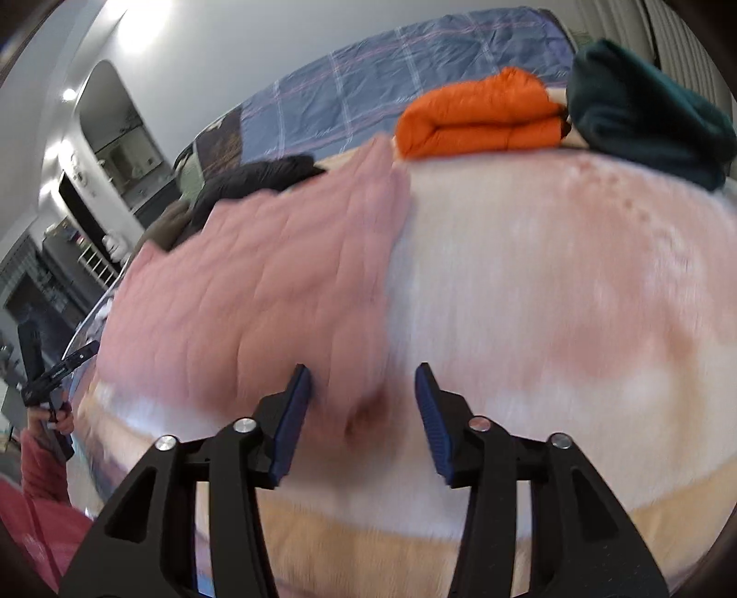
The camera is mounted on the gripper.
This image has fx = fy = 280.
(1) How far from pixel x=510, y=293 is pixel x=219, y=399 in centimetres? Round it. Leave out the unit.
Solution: 19
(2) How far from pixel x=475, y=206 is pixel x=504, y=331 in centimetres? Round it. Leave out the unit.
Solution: 14
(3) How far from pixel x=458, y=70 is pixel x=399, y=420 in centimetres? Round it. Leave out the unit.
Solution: 116
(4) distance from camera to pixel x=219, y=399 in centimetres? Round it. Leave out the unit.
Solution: 14
